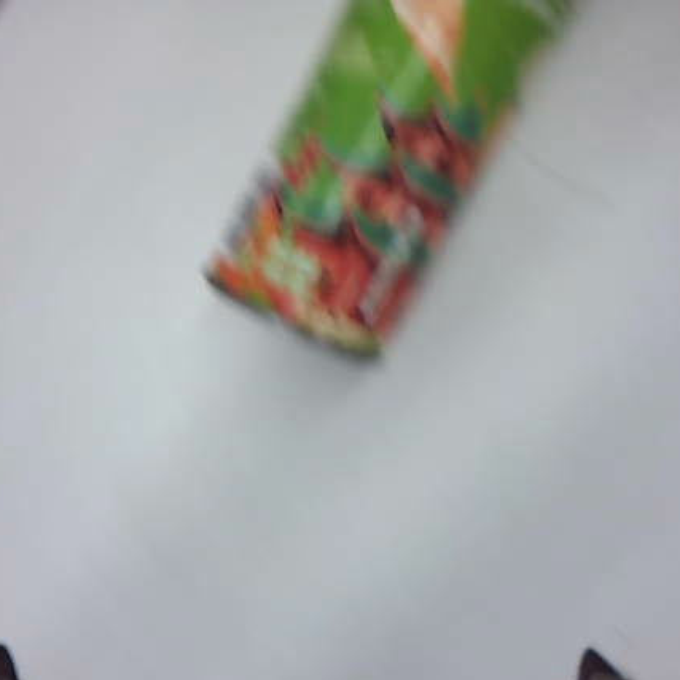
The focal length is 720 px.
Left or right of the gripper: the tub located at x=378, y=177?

right

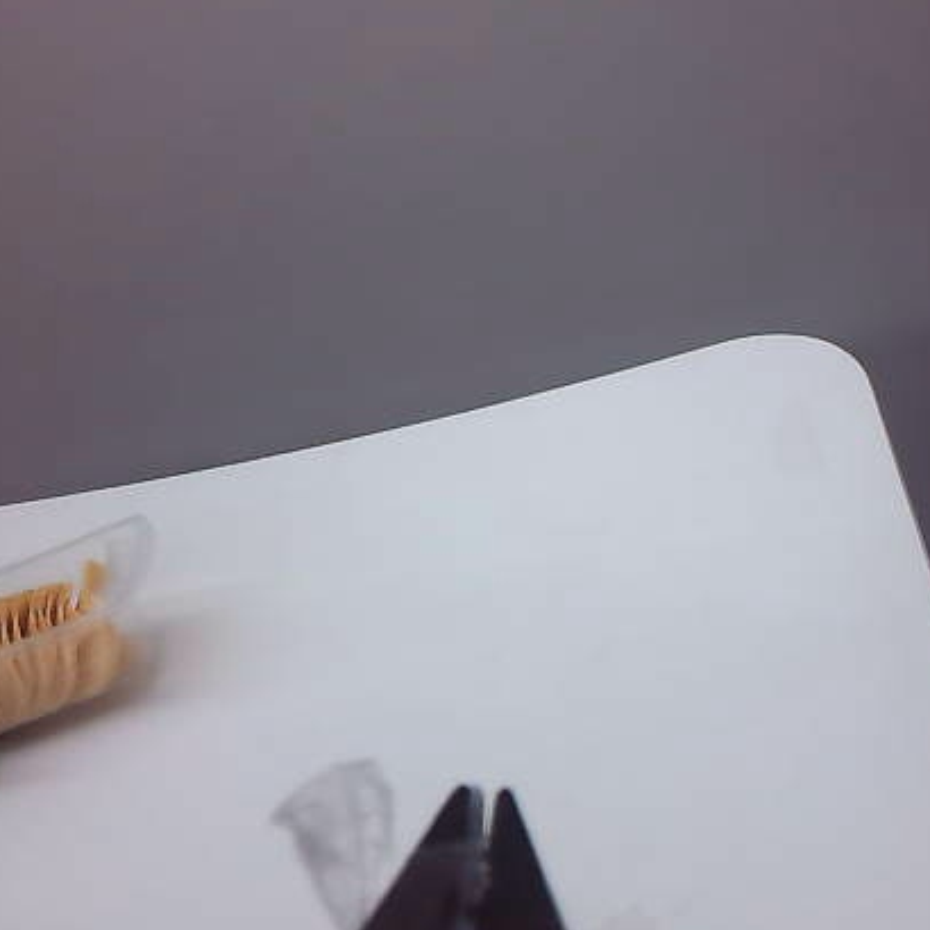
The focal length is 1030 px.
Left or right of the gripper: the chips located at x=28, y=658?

left

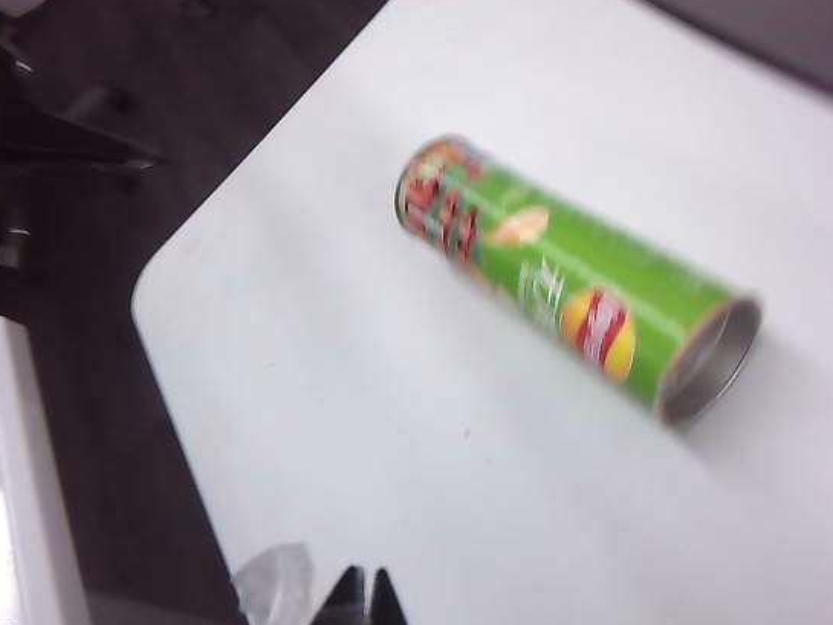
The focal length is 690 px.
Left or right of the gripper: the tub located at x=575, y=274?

right

